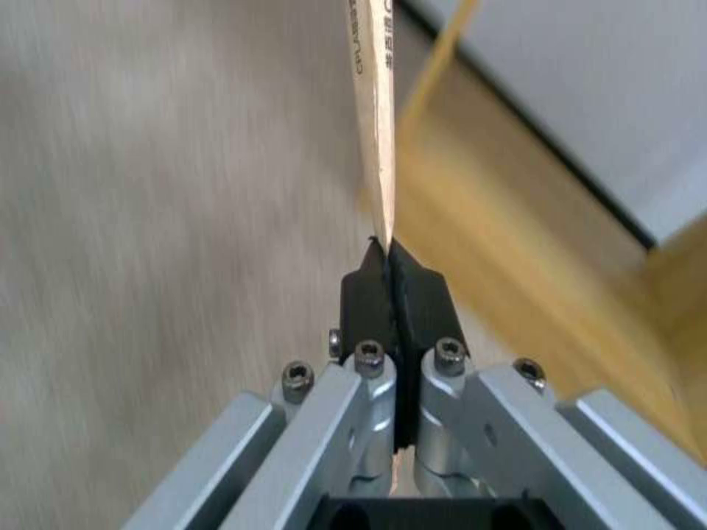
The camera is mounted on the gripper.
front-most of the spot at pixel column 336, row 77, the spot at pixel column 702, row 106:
the spot at pixel column 336, row 77
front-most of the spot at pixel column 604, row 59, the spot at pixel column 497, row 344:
the spot at pixel column 497, row 344
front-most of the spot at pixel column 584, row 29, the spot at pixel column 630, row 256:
the spot at pixel column 630, row 256
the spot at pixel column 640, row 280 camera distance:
65.2 centimetres
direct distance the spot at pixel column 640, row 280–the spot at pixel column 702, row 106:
48.4 centimetres
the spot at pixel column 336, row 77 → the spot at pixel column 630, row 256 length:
60.8 centimetres
